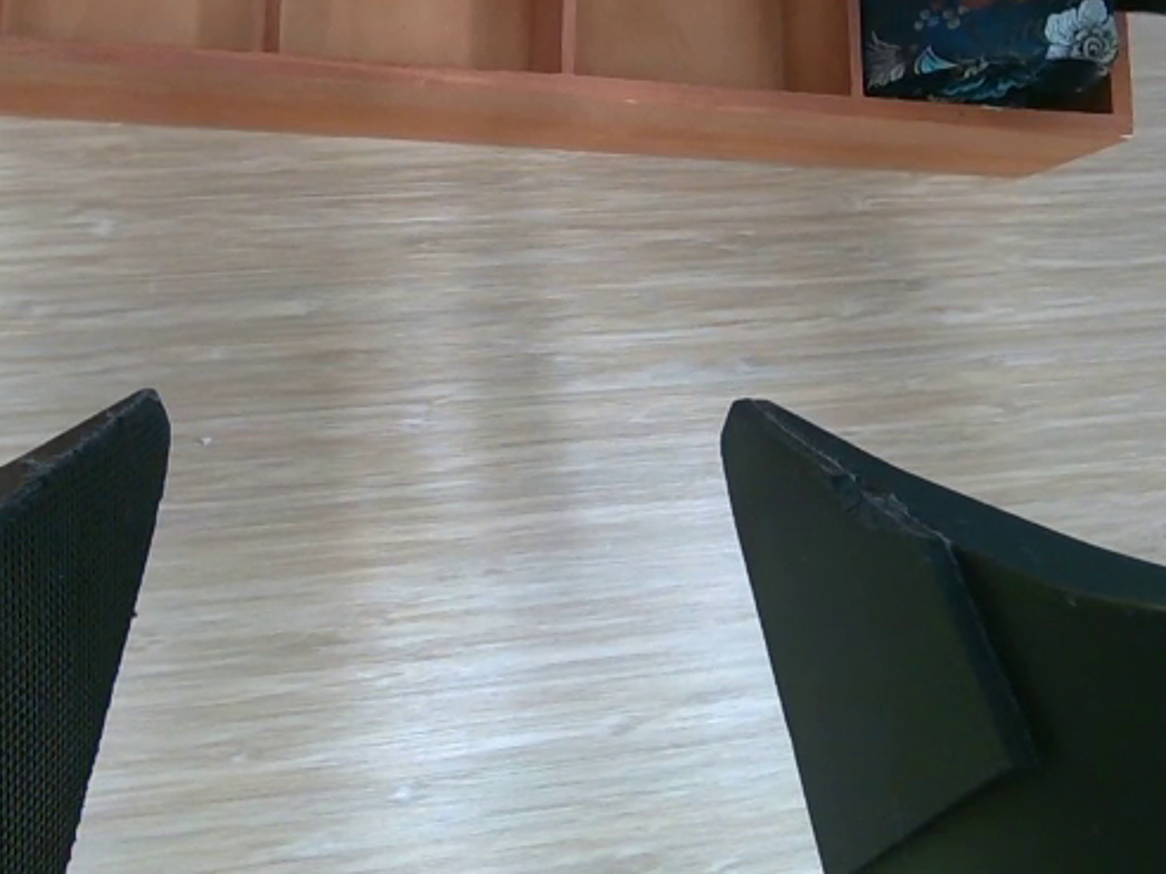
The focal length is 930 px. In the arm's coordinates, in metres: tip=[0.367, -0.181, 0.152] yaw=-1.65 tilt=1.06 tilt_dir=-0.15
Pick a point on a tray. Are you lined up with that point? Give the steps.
Tray: pixel (427, 103)
Going straight down, the gripper lands at: (401, 449)
Error right in the image ≈ 0.004 m
Error up in the image ≈ 0.096 m
Image right, in the arm's axes = (cos(yaw), sin(yaw)) = (cos(-1.65), sin(-1.65)) = (-0.079, -0.997)
Image up, in the arm's axes = (-sin(yaw), cos(yaw)) = (0.997, -0.079)
Move = error right × image right + error up × image up = 0.004 × (-0.079, -0.997) + 0.096 × (0.997, -0.079) = (0.095, -0.012) m
Goal = tip + move = (0.367, -0.181) + (0.095, -0.012) = (0.462, -0.193) m
Length of the move = √(0.095² + (-0.012)²) = 0.096 m
Lined up (within 0.02 m)? 0.096 ≥ 0.02, so no
